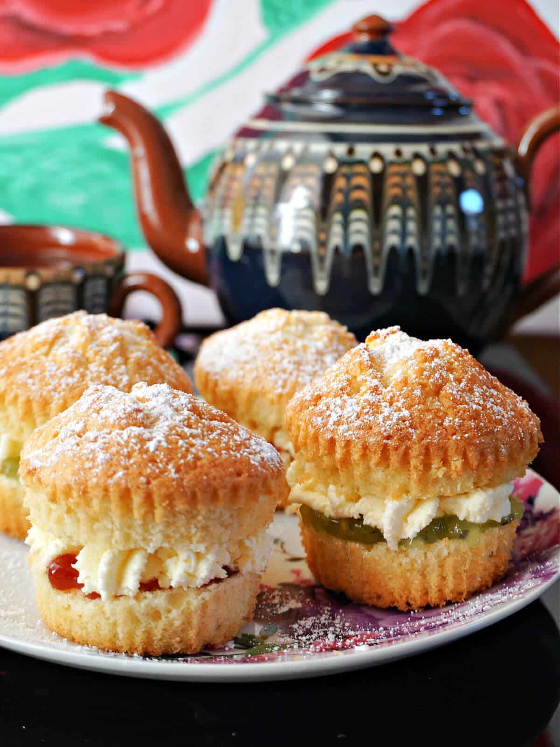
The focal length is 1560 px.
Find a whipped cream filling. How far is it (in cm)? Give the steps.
Pixel: (151, 565)
Edge pixels: (41, 562), (267, 560)
Size in pixels = sqrt((267 - 41)^2 + (562 - 560)^2) = 226 px
Real size: about 6.0 cm
Distance = focal length * real size / size in pixels = 1560 * 6.0 / 226 = 41.4 cm
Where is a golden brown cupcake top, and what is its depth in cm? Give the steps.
Pixel: (148, 470)
Edge pixels: (20, 464), (282, 477)
Size in pixels = sqrt((282 - 20)^2 + (477 - 464)^2) = 262 px
Real size: about 7.0 cm
Distance = focal length * real size / size in pixels = 1560 * 7.0 / 262 = 41.7 cm
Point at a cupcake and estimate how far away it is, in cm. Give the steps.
Pixel: (409, 470)
Edge pixels: (407, 607), (409, 338)
Size in pixels = sqrt((409 - 407)^2 + (607 - 338)^2) = 269 px
Real size: about 7.7 cm
Distance = focal length * real size / size in pixels = 1560 * 7.7 / 269 = 44.7 cm
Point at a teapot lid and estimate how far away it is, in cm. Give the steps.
Pixel: (369, 77)
Edge pixels: (269, 95), (471, 102)
Size in pixels = sqrt((471 - 269)^2 + (102 - 95)^2) = 202 px
Real size: about 8.0 cm
Distance = focal length * real size / size in pixels = 1560 * 8.0 / 202 = 61.8 cm
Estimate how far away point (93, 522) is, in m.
0.41
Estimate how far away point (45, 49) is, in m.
0.81
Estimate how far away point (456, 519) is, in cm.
44.6
